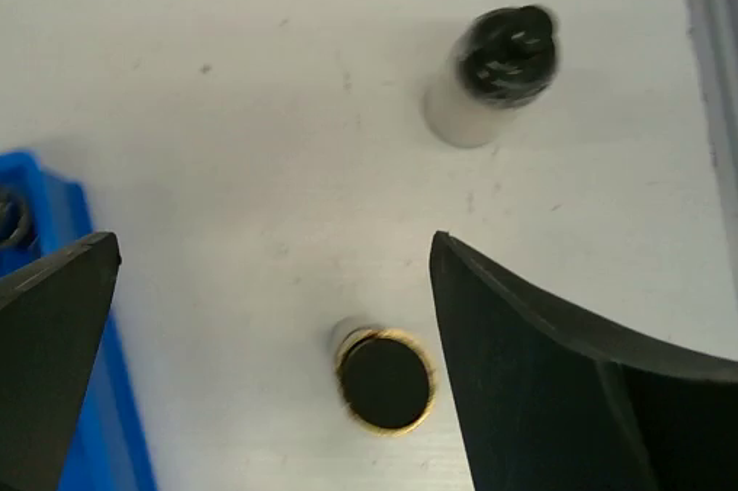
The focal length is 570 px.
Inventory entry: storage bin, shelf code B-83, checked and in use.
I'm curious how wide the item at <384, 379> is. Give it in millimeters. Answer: It's about 42 millimeters across.
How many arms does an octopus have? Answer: Eight arms
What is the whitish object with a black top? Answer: A bottle with a black cap
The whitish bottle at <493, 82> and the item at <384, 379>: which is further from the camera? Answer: I'd go with the whitish bottle.
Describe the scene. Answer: A whitish bottle with a black cap and a round, gold-rimmed object with a black top sit on a pale surface. Part of a blue tray is visible on the left. Two dark gripper fingers reach in from the sides.
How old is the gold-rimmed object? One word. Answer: Unknown; can't tell from the photo
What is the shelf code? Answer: The shelf code is B-83.
